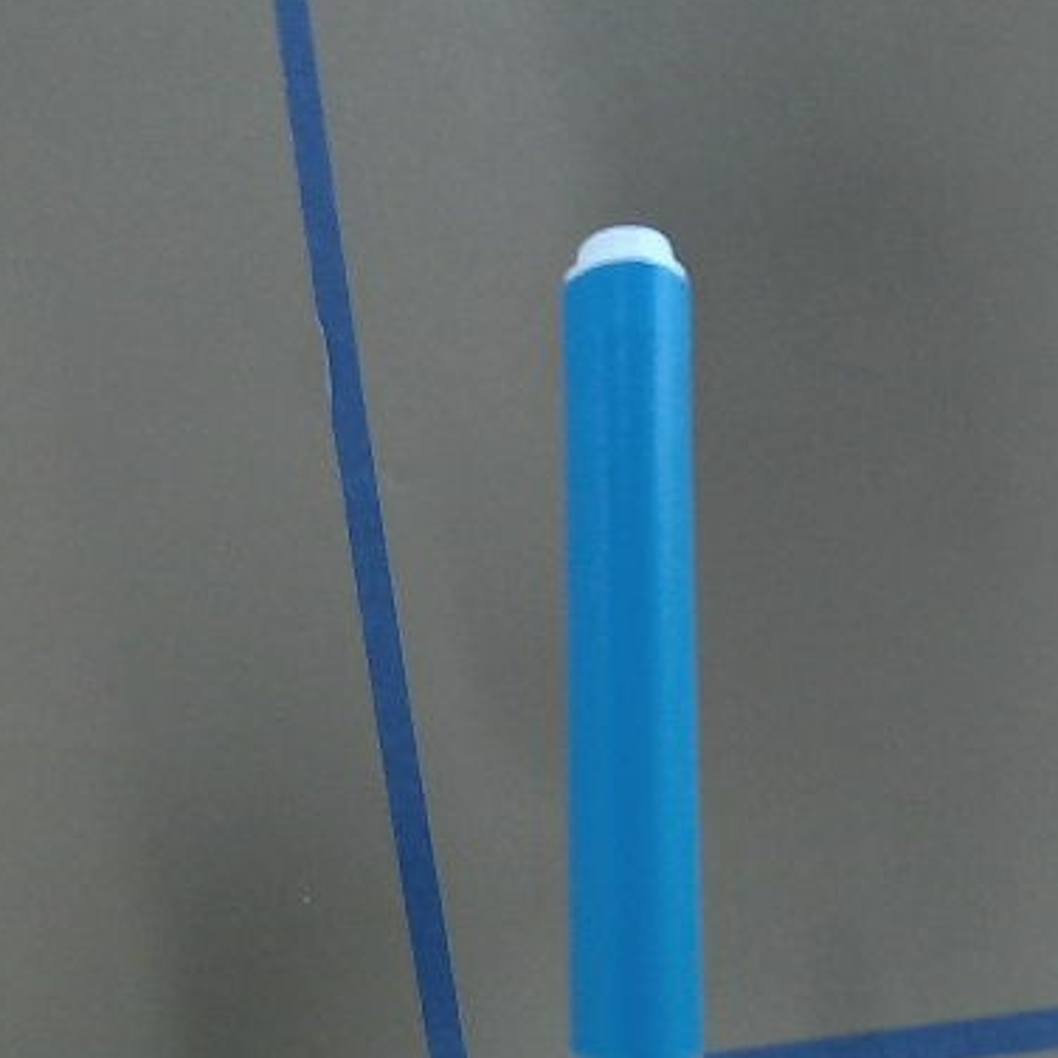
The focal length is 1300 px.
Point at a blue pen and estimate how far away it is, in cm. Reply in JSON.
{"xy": [631, 648], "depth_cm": 14.6}
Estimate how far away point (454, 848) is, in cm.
35.5
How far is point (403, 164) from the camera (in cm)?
37.1
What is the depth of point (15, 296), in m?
0.387
